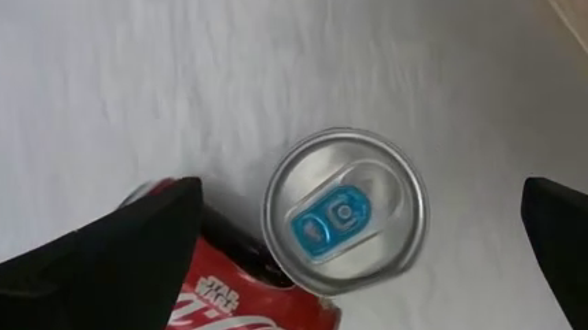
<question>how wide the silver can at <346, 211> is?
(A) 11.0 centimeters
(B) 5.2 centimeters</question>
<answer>B</answer>
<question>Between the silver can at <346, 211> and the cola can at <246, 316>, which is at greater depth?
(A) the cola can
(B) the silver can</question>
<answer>A</answer>
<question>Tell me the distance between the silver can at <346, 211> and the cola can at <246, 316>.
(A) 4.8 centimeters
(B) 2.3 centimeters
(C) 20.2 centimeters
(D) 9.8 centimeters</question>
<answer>D</answer>
